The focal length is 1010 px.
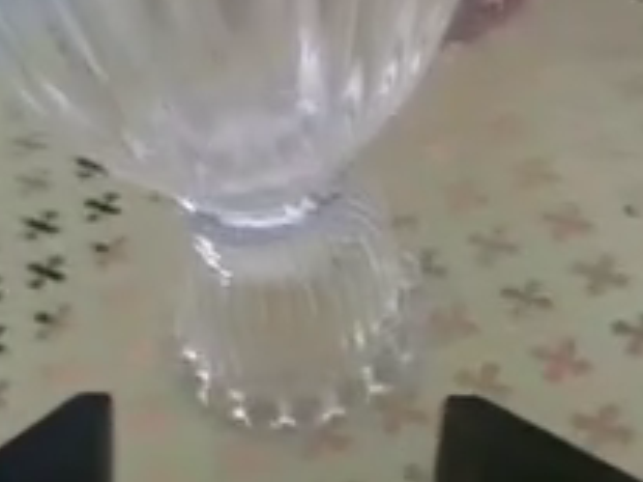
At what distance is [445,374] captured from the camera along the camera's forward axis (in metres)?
0.140

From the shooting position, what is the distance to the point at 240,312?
0.438ft

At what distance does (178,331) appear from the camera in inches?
5.90

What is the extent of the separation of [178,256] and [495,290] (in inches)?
1.94

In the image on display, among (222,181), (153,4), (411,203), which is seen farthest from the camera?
(411,203)

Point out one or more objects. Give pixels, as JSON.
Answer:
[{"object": "clear ribbed glass holder", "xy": [218, 35]}]

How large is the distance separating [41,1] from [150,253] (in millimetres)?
90

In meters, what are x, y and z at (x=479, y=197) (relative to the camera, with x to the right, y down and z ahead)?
(0.024, -0.007, 0.162)

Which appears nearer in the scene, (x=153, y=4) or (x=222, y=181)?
(x=153, y=4)

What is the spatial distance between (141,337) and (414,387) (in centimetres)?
4.2

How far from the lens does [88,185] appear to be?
175 mm

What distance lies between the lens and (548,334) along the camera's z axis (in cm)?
14.3

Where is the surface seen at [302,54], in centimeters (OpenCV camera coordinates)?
(-0.2, -1.6, 8.7)

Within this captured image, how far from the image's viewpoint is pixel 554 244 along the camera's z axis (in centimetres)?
15.4

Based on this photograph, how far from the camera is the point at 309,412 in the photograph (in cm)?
13.8

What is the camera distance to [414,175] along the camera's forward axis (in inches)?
6.56

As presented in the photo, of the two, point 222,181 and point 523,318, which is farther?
point 523,318
